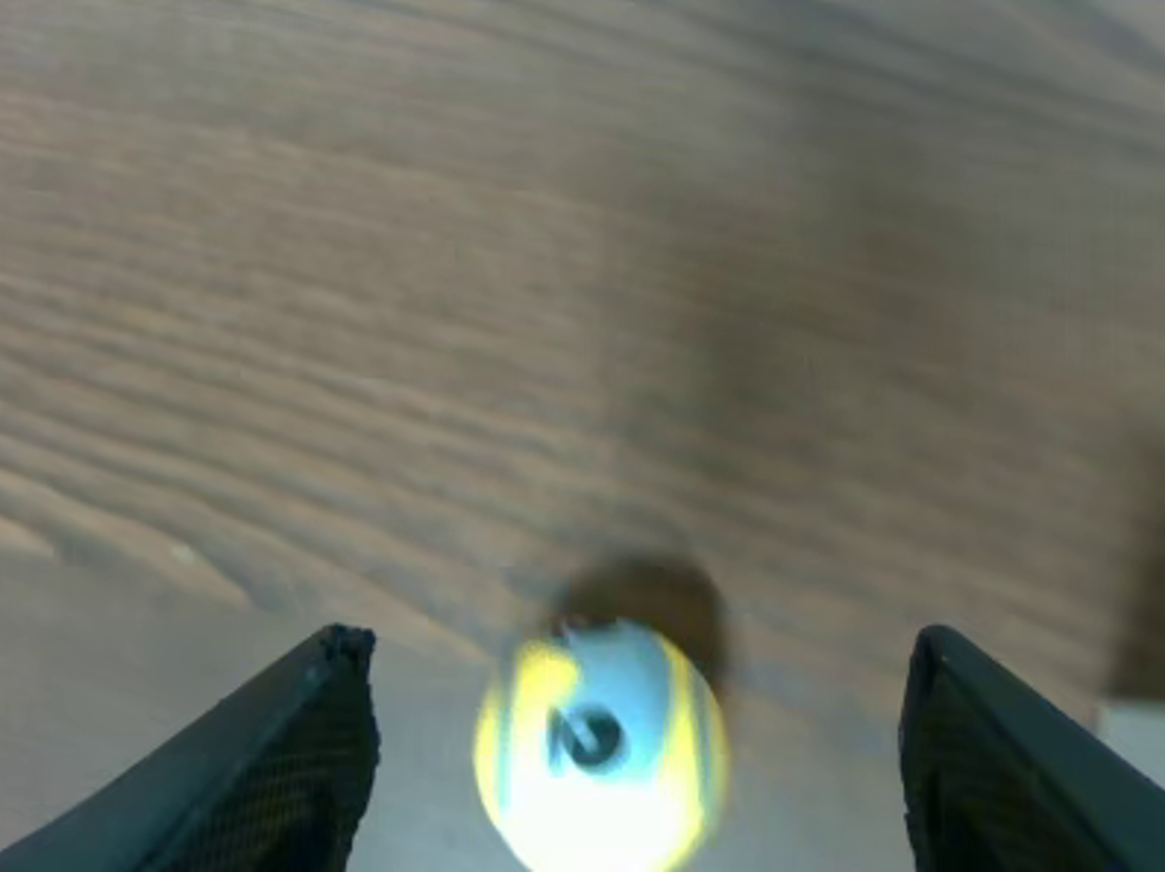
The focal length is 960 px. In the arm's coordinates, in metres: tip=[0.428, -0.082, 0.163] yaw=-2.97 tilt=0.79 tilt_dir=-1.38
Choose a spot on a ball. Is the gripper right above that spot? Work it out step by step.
Ball: at (600, 741)
Where the gripper would land: (626, 677)
Gap right in the picture ≈ -0.005 m
Gap up in the picture ≈ -0.013 m
Picture right, in the arm's axes = (cos(yaw), sin(yaw)) = (cos(-2.97), sin(-2.97)) = (-0.985, -0.171)
Picture up, in the arm's axes = (-sin(yaw), cos(yaw)) = (0.171, -0.985)
Move = gap right · picture right + gap up · picture up = -0.005 · (-0.985, -0.171) + (-0.013) · (0.171, -0.985) = (0.003, 0.014) m
New position = tip + move = (0.428, -0.082) + (0.003, 0.014) = (0.431, -0.068) m
Length of the move = √(0.003² + 0.014²) = 0.014 m
Lined up (within 0.02 m)? 0.014 < 0.02, so yes
